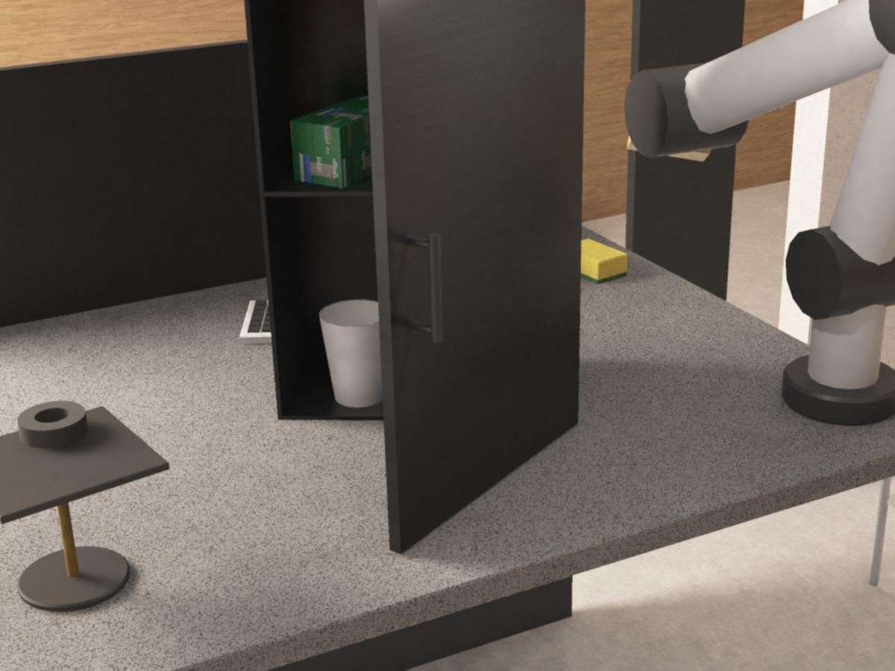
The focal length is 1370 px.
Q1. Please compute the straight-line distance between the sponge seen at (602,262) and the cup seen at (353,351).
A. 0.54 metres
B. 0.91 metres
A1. A

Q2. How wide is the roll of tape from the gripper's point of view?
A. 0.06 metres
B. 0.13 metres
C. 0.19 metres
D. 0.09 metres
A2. A

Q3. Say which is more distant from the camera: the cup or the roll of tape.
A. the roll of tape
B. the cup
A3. B

